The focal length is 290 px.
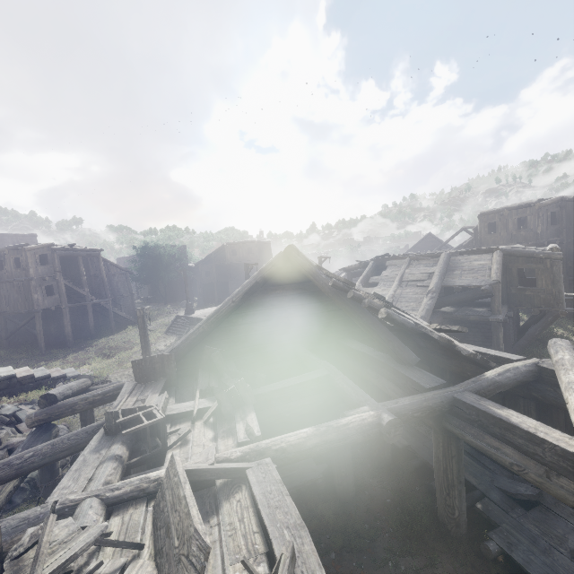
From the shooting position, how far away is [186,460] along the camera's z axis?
4.49m

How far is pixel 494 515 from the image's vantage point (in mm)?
6164

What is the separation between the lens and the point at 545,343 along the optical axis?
1656 centimetres

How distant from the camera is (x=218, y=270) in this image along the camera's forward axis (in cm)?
4741

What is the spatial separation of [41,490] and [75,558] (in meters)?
7.17

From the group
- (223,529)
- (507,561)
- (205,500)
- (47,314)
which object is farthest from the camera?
(47,314)

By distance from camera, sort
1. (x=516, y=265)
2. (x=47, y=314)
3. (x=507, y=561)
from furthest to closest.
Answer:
(x=47, y=314), (x=516, y=265), (x=507, y=561)

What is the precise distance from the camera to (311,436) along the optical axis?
4.54 m

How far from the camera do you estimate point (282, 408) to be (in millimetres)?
6453

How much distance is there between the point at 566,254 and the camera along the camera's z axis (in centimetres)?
2102

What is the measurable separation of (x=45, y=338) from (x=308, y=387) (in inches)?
1280

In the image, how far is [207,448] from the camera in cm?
473

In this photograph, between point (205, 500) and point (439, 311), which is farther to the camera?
point (439, 311)

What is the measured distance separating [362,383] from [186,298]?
2358cm

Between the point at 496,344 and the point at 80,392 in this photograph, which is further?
the point at 496,344

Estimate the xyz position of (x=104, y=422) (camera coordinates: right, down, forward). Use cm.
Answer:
(-358, 267, 564)

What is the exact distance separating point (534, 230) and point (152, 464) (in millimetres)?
26898

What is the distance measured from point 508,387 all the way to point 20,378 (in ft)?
73.5

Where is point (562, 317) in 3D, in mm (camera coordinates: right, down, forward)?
(20615, 2313, 21453)

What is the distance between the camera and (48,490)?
7418 millimetres

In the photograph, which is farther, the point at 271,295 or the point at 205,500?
the point at 271,295

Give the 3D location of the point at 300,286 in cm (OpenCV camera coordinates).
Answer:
(42, -1, 924)

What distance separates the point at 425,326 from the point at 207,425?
4.78 m
